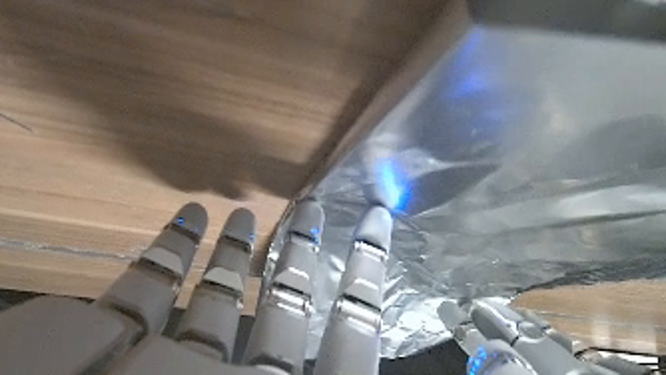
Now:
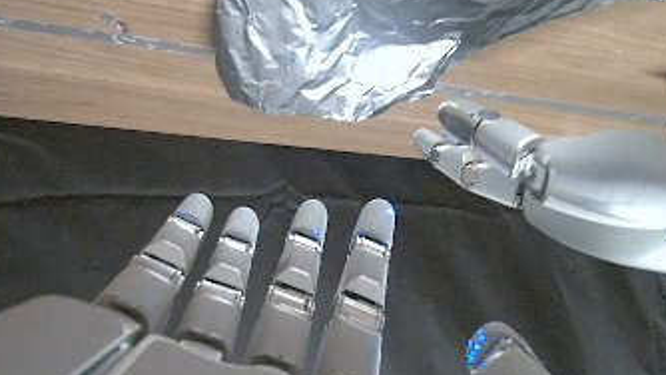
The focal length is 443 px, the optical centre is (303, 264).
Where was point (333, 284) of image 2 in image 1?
out of view
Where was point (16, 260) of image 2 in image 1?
out of view
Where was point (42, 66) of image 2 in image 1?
[68, 269]
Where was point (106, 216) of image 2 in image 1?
out of view
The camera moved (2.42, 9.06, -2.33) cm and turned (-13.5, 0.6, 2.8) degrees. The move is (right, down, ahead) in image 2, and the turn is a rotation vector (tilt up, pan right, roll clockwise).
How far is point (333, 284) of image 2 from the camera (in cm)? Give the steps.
Same point in image 1: out of view, so can't triangulate
Depth ≈ 66.7 cm
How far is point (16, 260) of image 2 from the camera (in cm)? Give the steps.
Same point in image 1: out of view, so can't triangulate
Depth ≈ 56.2 cm
